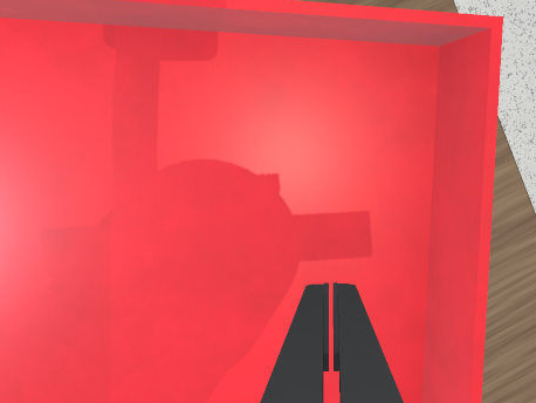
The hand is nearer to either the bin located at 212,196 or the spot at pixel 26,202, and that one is the bin located at 212,196.
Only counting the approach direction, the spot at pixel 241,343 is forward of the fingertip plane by 8.8cm.
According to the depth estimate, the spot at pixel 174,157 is 24.0cm from the camera.
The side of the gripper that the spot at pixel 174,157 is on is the left.
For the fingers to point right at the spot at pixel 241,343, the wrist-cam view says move down.
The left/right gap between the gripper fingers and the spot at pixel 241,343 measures 4.8cm to the left.
